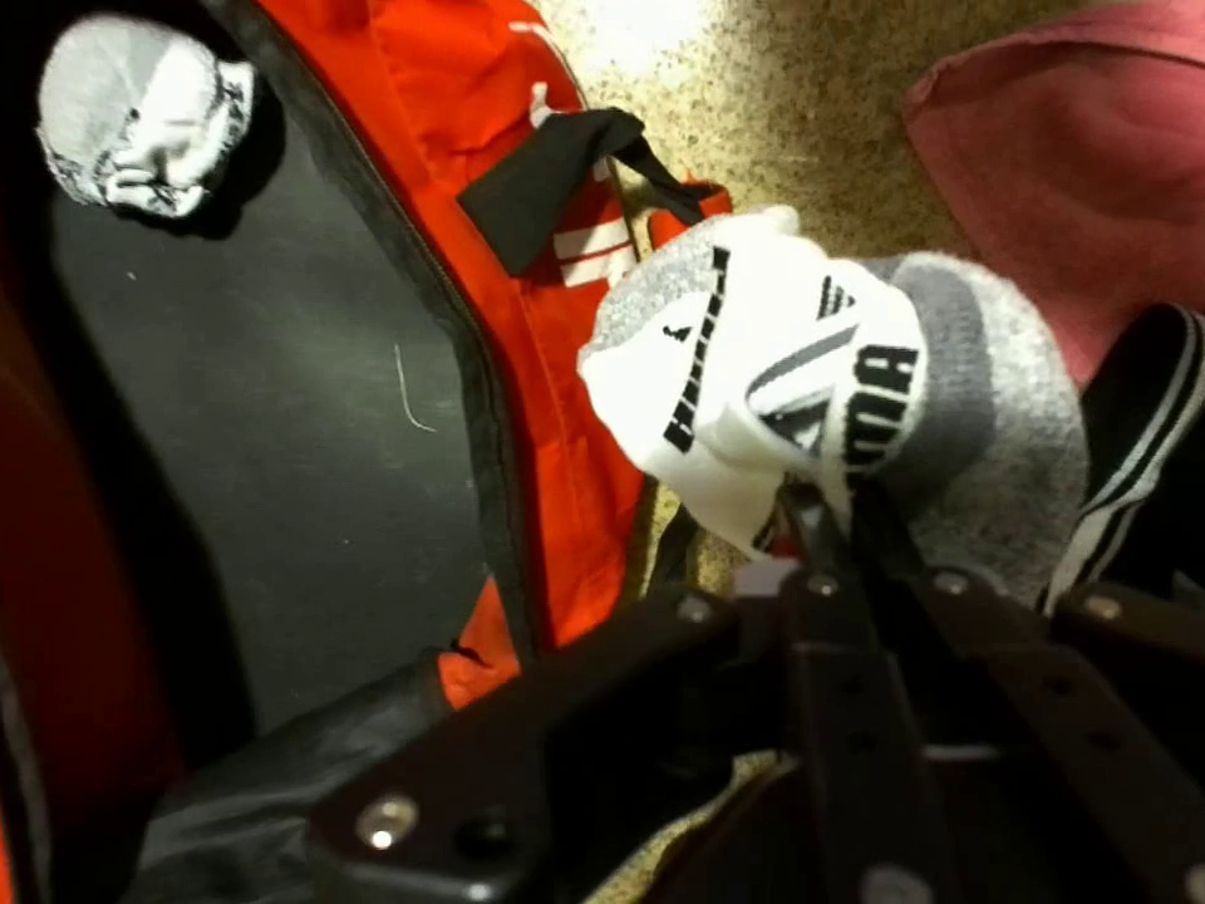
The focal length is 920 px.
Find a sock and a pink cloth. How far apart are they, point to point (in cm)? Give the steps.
Sock: pixel (144, 102), depth ≈ 38.9 cm
Pink cloth: pixel (1132, 133), depth ≈ 42.0 cm
Offset in the image plane ≈ 43.3 cm
Depth offset = 42.0 - 38.9 = 3.1 cm
Distance = √(offset in the image plane² + depth offset²) = √(43.3² + 3.1²) = 43.4 cm
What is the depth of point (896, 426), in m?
0.161
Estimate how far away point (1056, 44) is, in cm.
41.2
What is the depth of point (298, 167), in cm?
45.1
